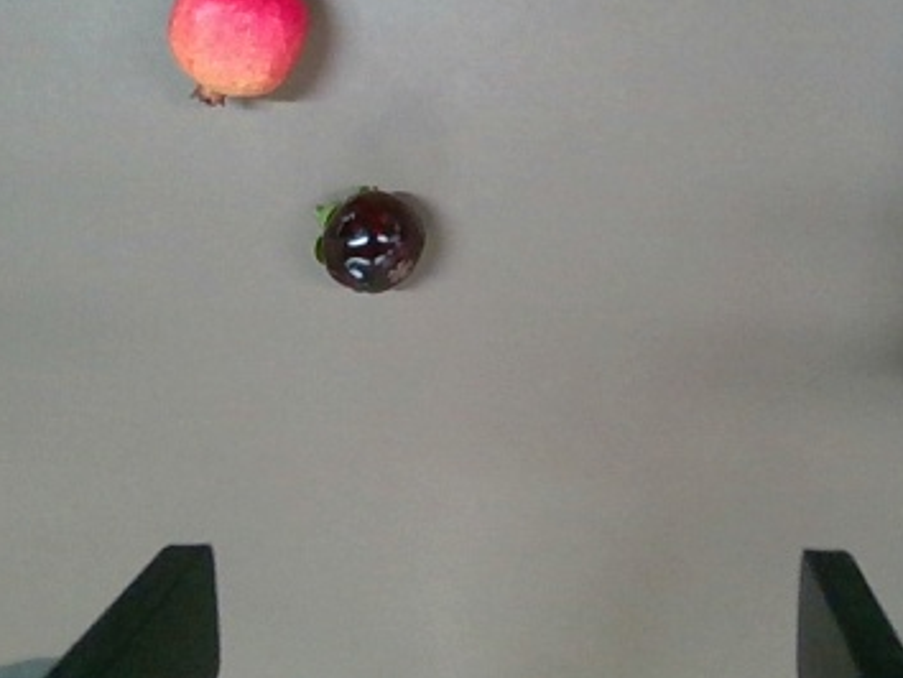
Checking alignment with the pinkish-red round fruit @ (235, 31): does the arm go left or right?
left
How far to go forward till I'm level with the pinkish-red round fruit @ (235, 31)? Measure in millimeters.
384
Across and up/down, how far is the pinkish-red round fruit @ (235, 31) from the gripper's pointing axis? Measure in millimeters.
left 171, up 135
